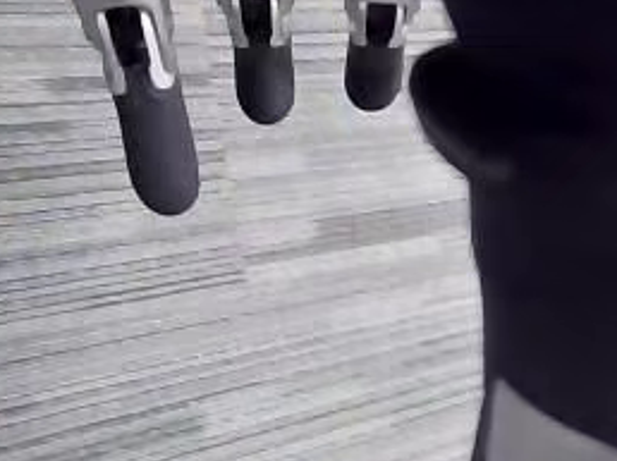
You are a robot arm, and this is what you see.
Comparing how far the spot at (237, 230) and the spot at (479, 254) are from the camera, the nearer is the spot at (479, 254).
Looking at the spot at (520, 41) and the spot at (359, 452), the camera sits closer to the spot at (520, 41).
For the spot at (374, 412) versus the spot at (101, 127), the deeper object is the spot at (374, 412).
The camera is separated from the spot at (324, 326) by 65.5 centimetres.
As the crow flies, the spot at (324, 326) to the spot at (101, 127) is 25.6 centimetres.
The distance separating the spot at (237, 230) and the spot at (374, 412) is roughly 21.3 centimetres.
